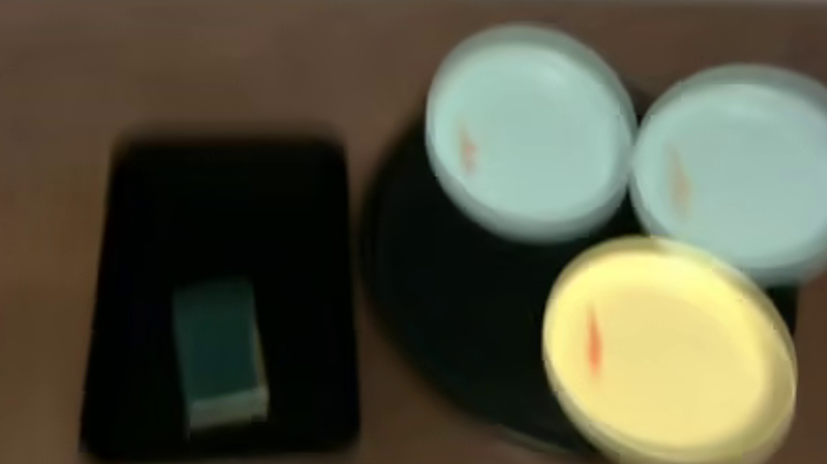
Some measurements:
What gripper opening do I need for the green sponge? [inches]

2.5 inches

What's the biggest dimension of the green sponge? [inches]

4.6 inches

